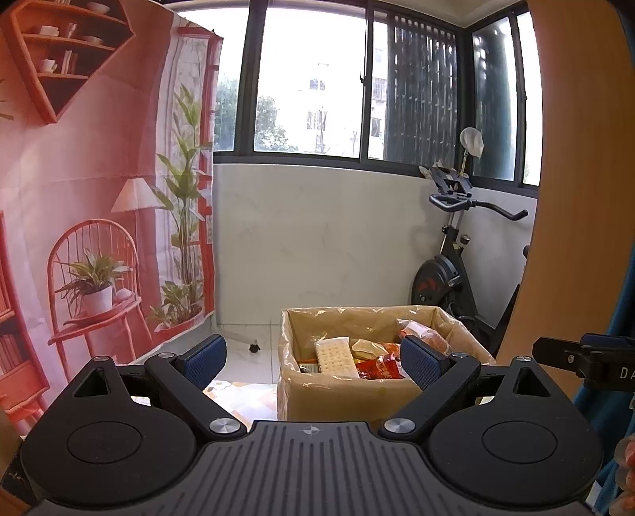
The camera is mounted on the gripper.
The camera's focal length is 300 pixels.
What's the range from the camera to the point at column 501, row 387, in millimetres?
The camera is 69 millimetres from the point at column 501, row 387.
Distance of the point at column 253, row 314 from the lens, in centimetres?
The point at column 253, row 314 sits about 182.8 centimetres away.
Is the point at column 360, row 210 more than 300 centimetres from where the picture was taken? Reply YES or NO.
NO
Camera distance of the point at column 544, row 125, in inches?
It's about 19.4 inches away.
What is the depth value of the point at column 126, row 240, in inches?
The camera is 37.2 inches from the point at column 126, row 240.
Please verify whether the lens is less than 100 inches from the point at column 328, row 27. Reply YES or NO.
YES
